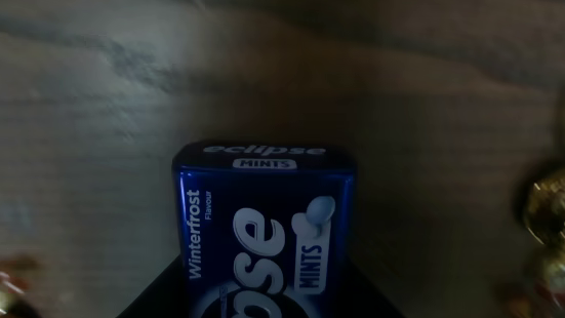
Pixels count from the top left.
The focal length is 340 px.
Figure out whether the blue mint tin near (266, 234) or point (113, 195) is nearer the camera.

It's the blue mint tin near (266, 234).

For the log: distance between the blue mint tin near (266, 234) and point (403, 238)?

My estimate is 48 millimetres.

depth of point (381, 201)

Approximately 94 millimetres.

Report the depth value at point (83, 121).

About 85 millimetres from the camera.

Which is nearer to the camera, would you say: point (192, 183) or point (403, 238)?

Should be point (192, 183).

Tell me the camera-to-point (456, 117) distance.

Its depth is about 89 millimetres.

